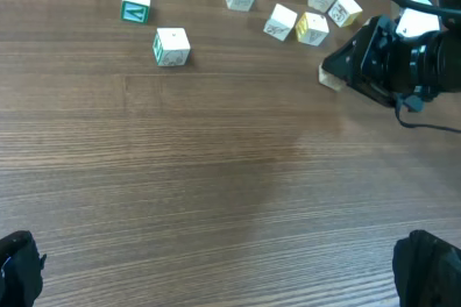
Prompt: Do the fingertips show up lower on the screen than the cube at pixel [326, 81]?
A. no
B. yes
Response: B. yes

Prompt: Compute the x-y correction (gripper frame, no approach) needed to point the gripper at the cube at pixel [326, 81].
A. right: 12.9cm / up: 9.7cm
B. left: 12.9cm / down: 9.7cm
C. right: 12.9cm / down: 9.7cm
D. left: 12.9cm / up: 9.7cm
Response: C. right: 12.9cm / down: 9.7cm

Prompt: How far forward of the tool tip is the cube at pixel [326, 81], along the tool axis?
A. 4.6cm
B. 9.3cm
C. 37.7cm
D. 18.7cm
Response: C. 37.7cm

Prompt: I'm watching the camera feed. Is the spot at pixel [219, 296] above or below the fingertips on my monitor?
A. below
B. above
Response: A. below

